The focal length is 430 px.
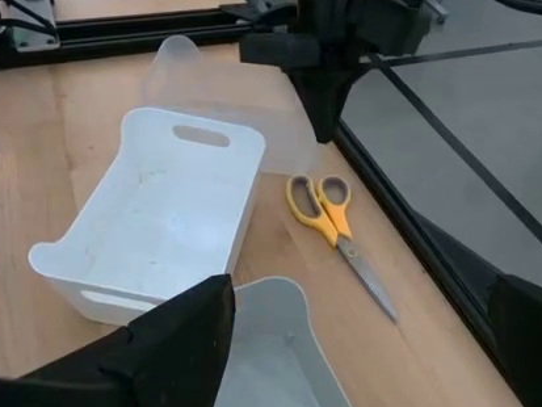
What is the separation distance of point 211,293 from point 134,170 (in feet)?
1.306

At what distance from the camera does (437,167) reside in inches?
70.80

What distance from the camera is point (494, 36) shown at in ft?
8.768

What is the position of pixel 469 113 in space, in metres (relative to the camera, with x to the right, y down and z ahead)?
(1.014, -0.461, 2.087)

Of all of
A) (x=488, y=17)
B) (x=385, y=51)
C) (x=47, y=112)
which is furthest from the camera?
(x=488, y=17)

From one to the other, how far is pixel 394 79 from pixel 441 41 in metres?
0.632

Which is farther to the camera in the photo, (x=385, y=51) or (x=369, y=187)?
(x=369, y=187)

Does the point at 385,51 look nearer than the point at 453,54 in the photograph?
Yes

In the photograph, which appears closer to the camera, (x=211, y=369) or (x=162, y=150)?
(x=211, y=369)

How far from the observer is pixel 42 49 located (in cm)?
62.3

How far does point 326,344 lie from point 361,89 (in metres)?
1.943

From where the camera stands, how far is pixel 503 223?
1.605m

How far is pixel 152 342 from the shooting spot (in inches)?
2.78

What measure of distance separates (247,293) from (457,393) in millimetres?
206

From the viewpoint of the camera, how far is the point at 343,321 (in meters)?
0.391

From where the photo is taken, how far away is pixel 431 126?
1990 mm

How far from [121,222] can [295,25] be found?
9.99 inches

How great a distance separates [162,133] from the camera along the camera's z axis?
1.464 feet

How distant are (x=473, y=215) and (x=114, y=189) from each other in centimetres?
152.1

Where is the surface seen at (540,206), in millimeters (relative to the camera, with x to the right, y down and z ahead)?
(1139, 12, 1679)

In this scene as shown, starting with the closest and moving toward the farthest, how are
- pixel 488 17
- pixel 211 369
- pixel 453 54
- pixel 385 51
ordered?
pixel 211 369 < pixel 385 51 < pixel 453 54 < pixel 488 17

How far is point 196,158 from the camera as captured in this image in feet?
1.519

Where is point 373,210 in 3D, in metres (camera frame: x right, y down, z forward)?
(0.119, 0.008, 0.482)
